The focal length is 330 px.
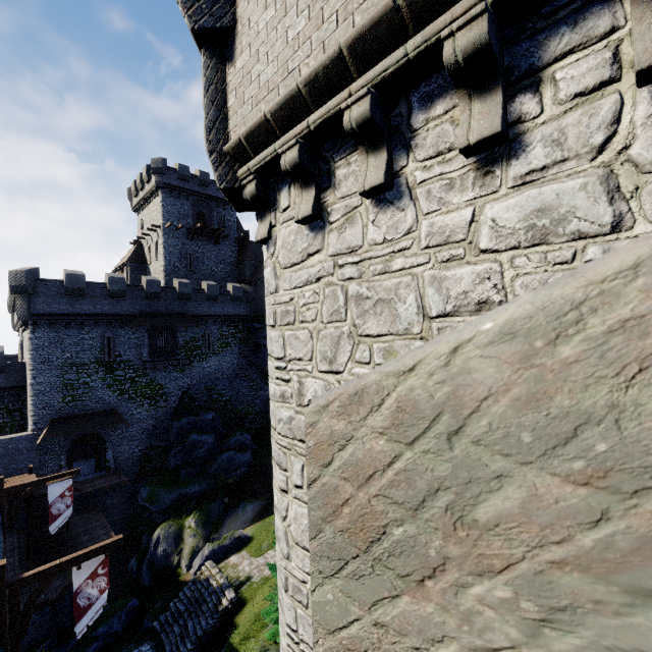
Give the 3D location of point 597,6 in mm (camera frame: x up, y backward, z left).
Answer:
(2001, -2043, -1701)

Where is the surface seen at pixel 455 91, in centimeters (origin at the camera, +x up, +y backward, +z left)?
(193, -268, -107)

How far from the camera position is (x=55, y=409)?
26641mm

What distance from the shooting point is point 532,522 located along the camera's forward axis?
0.53m

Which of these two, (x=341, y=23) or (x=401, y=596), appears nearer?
(x=401, y=596)

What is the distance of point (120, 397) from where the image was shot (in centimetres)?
2988

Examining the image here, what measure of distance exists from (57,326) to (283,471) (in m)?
31.3

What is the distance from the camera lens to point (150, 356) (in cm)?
3212

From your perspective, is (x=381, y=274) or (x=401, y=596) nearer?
(x=401, y=596)

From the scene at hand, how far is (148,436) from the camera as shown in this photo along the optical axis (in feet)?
103

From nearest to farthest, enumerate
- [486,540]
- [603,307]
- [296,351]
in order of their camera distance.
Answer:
[603,307], [486,540], [296,351]

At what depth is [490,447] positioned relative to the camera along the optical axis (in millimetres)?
570

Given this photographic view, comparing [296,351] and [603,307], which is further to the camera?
[296,351]

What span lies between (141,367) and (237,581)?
20.2 meters

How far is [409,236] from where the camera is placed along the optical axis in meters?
3.02

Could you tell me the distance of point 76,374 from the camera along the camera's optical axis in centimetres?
2772

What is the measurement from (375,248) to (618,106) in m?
1.91

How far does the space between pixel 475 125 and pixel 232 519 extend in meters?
32.9

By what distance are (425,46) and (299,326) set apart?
116 inches

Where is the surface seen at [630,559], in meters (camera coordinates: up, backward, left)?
(-0.32, -0.44, -0.41)

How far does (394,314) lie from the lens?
3143 mm

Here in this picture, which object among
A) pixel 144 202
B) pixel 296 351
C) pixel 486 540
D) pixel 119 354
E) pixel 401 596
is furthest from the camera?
pixel 144 202

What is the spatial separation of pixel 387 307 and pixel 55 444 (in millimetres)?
33953
